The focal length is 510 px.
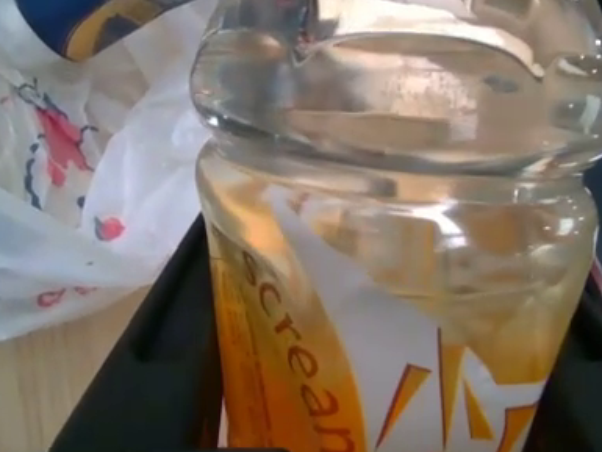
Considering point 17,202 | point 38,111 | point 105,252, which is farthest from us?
point 38,111

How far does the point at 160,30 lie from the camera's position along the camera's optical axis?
312 millimetres

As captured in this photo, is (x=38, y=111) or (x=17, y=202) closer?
(x=17, y=202)

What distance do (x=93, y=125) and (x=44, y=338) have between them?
14.5 cm

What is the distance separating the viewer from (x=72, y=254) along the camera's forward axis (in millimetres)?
205

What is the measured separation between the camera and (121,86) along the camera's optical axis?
322 millimetres

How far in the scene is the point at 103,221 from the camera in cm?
28.2

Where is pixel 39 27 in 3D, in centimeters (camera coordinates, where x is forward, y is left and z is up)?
(26.0, 13.2, 10.0)

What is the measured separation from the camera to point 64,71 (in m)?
0.293

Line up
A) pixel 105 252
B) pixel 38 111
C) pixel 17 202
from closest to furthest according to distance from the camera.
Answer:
pixel 17 202
pixel 105 252
pixel 38 111

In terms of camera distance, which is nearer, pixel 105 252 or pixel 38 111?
pixel 105 252

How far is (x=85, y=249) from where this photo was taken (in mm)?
212

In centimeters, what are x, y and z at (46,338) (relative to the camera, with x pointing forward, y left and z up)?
(22.4, 11.1, -4.9)

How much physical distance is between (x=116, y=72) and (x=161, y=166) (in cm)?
6.5

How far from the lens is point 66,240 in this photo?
20.2 cm

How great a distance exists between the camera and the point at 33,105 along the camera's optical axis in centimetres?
28.3

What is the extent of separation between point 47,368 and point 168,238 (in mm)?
87

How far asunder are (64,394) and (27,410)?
0.075 ft

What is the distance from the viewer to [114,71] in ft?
1.035

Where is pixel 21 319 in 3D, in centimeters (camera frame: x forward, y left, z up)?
(18.3, 9.9, -3.3)

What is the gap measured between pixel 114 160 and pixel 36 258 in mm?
130

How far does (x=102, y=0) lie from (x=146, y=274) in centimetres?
13.7

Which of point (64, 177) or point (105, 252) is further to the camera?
point (64, 177)
